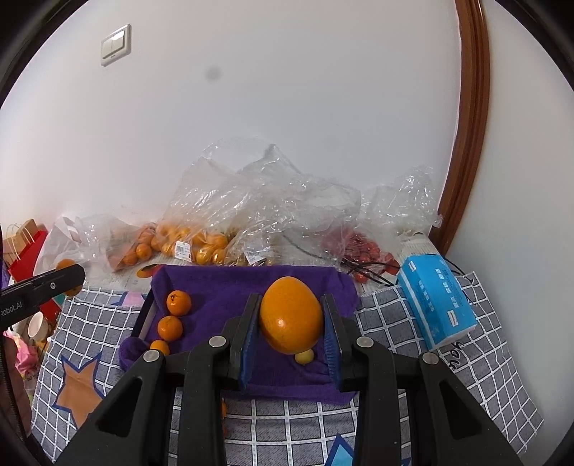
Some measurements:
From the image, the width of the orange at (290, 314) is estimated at 1.2in.
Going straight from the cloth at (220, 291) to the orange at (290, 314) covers 11.9in.
